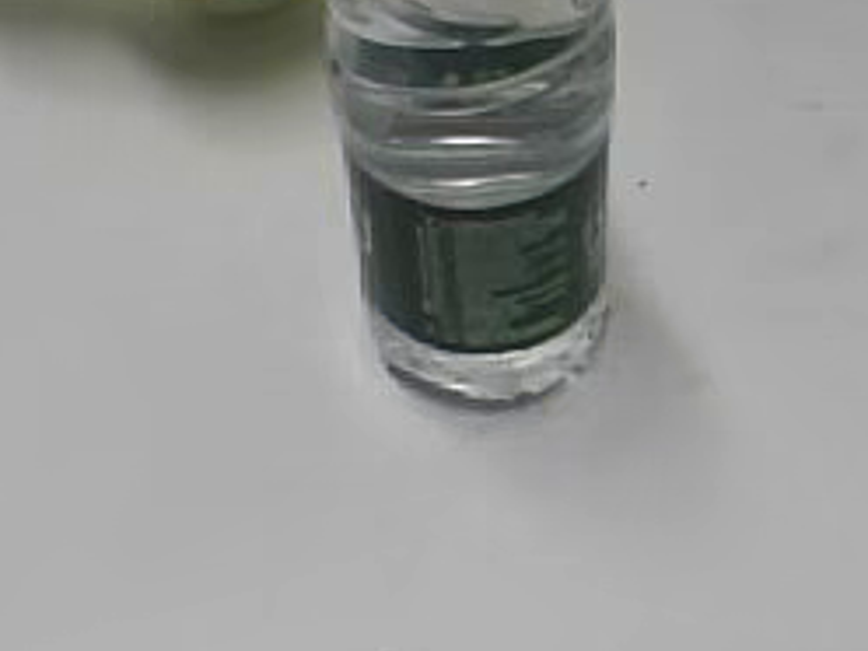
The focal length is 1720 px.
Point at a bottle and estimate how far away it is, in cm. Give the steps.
Location: (477, 113)
Edges: (331, 45), (614, 27)
Apparent size = √((614 − 331)² + (45 − 27)²) = 284 px
Real size ≈ 5.4 cm
Depth = focal length × real size / apparent size = 1720 × 5.4 / 284 = 32.7 cm
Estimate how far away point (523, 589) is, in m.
0.381
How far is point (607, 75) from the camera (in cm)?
34.3
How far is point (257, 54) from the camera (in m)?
0.476
